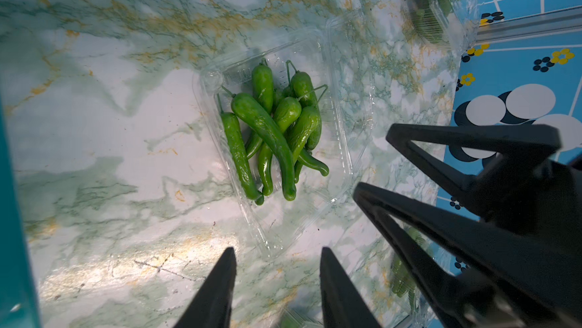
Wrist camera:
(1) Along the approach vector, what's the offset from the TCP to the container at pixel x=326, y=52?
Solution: approximately 24.8cm
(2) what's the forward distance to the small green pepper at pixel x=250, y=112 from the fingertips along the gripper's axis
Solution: approximately 12.5cm
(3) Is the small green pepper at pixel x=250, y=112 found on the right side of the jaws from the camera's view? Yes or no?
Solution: no
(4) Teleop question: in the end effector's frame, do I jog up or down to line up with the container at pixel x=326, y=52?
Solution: up
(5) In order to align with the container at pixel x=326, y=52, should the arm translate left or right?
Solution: right
